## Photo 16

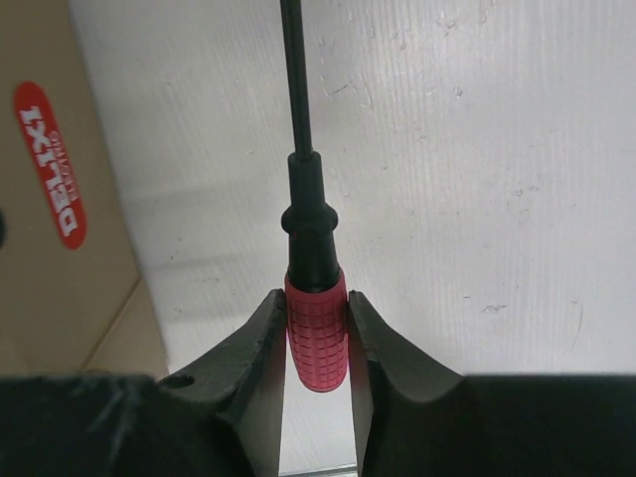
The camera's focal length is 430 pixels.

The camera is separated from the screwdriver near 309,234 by 12.3 cm.
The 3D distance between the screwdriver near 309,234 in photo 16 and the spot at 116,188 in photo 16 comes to 19.5 cm.
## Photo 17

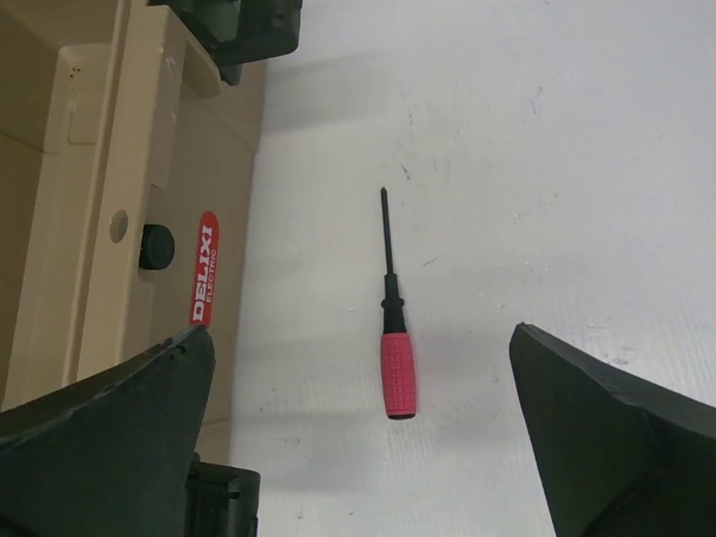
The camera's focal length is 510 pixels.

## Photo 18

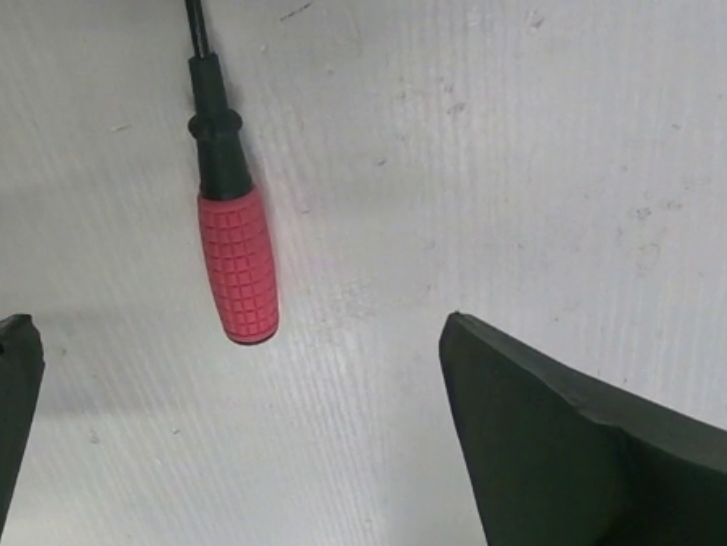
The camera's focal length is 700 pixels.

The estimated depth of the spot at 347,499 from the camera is 32.2 cm.
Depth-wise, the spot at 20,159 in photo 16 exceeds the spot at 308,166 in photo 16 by 5.7 cm.
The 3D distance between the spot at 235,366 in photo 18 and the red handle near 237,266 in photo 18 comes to 6.5 cm.
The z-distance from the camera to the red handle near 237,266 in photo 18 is 21.6 cm.
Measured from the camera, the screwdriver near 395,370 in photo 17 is 33.1 cm away.
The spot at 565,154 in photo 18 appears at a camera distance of 22.9 cm.
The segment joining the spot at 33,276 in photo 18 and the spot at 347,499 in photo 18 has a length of 17.2 cm.
